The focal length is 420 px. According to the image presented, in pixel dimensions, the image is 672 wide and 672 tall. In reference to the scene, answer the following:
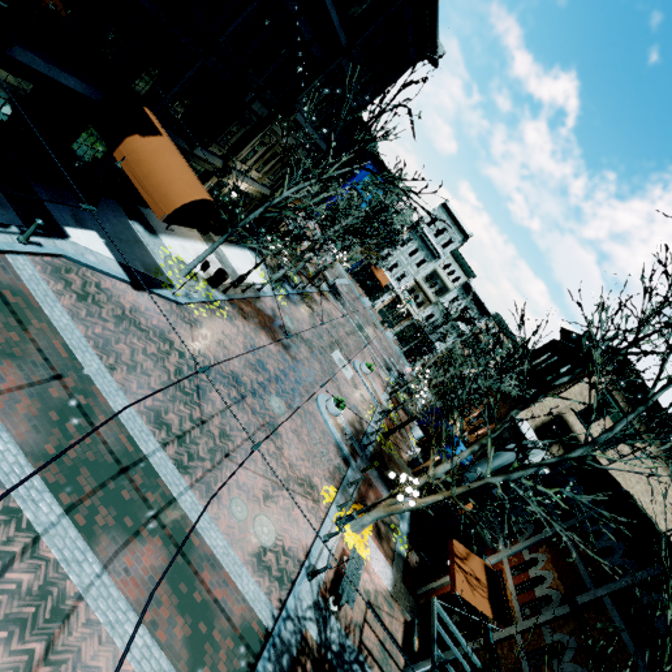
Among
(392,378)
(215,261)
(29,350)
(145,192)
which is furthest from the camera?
(392,378)

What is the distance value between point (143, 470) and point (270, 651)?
17.7ft

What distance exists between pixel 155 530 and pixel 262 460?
17.4ft

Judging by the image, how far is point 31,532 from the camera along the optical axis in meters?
7.38

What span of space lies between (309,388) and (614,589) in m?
14.4

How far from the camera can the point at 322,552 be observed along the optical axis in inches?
547

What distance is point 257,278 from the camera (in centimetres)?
2454

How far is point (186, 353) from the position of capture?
47.9 feet

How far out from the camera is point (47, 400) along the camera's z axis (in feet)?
30.2

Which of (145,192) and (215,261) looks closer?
(145,192)

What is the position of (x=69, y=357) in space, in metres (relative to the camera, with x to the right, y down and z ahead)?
(-6.69, 0.57, 10.41)

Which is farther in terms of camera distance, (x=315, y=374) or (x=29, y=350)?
(x=315, y=374)

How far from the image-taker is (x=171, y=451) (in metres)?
11.3

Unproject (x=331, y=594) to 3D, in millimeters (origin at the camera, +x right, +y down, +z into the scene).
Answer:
(-148, 8330, 13009)

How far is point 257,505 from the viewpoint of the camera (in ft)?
42.1

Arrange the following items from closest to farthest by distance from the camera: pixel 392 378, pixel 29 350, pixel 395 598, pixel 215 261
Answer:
pixel 29 350
pixel 395 598
pixel 215 261
pixel 392 378

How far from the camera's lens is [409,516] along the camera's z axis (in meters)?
22.2

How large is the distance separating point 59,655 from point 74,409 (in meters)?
4.91

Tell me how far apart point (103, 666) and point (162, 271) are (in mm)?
12667

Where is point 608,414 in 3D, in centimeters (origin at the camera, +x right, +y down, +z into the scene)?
(1558, 457, 2373)

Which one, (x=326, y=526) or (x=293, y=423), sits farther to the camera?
(x=293, y=423)

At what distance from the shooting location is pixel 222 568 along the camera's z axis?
10303 mm

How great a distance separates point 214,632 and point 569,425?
73.4 ft
